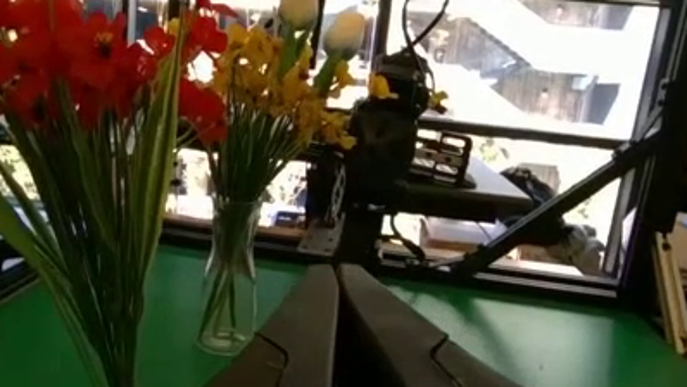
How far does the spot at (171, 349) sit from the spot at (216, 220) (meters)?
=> 0.14
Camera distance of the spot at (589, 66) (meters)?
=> 3.61
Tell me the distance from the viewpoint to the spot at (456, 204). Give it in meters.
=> 1.17
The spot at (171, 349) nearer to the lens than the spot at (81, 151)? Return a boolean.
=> false
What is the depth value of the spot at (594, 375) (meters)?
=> 0.59
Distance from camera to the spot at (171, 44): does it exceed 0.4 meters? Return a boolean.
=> false
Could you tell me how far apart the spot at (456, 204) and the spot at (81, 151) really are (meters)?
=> 0.99
